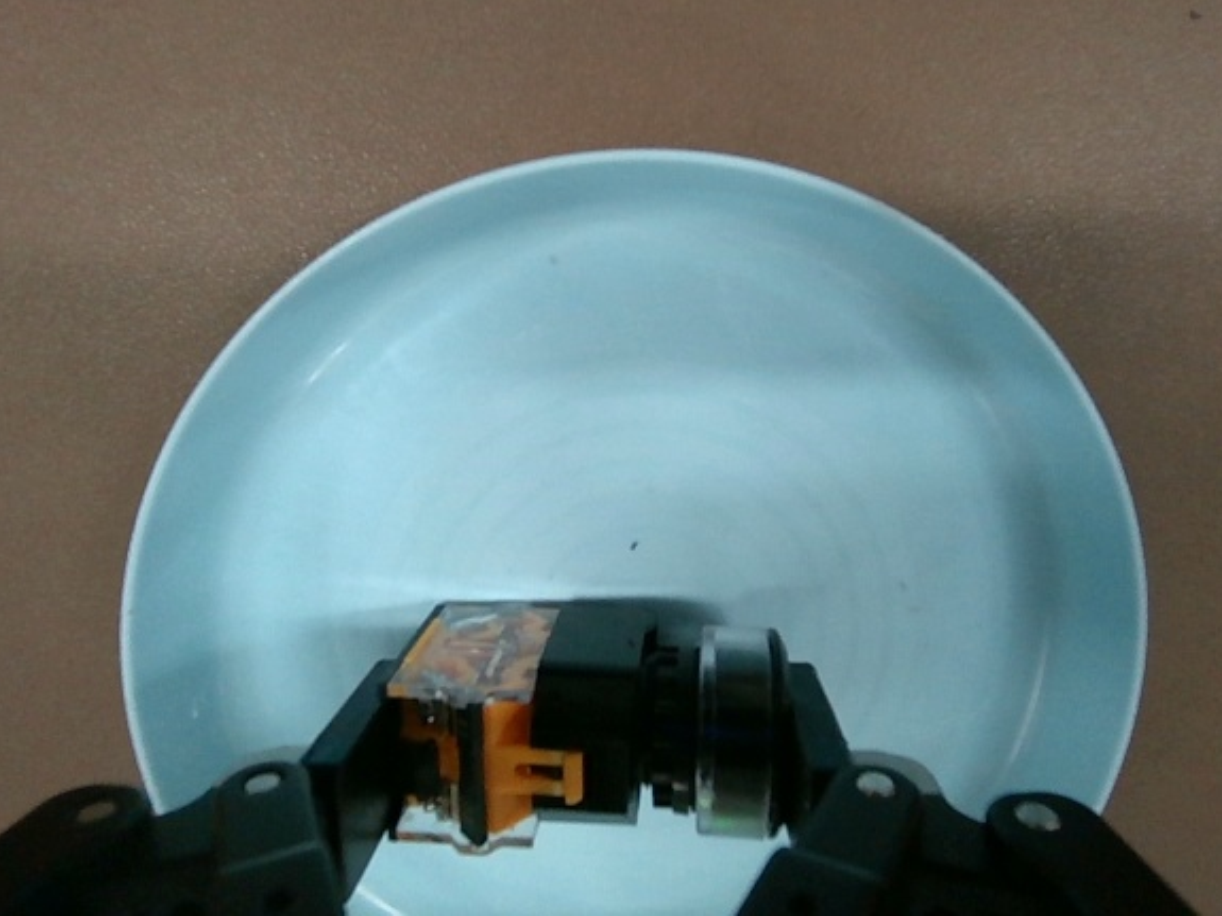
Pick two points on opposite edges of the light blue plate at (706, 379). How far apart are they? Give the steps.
Actual size ≈ 16.9 cm
Opposite edges: (153, 477), (1124, 484)
Size in the image = √((1124 - 153)² + (484 - 477)²) = 971 px
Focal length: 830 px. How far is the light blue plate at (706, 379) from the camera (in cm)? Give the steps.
Distance from the camera = focal length · actual size / size in the image = 830 · 16.9 / 971 = 14.4 cm
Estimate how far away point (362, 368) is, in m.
0.149
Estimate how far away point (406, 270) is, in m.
0.143
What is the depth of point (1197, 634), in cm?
17.8
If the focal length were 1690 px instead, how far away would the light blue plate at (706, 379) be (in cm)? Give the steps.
Distance from the camera = focal length · actual size / size in the image = 1690 · 16.9 / 971 = 29.4 cm
